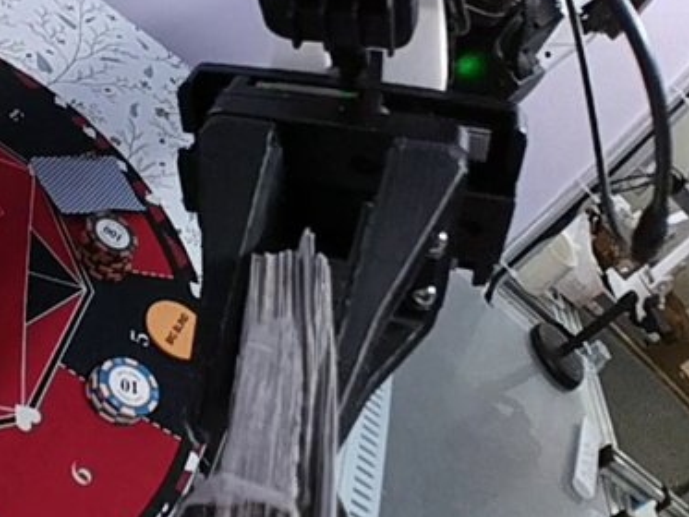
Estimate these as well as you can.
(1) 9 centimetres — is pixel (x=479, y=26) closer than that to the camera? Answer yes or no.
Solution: No
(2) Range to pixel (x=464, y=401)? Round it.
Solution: 64 centimetres
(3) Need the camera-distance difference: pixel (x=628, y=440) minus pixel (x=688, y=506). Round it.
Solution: 227 centimetres
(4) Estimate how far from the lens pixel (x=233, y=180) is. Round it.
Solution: 15 centimetres
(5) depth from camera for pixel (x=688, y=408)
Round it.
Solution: 436 centimetres
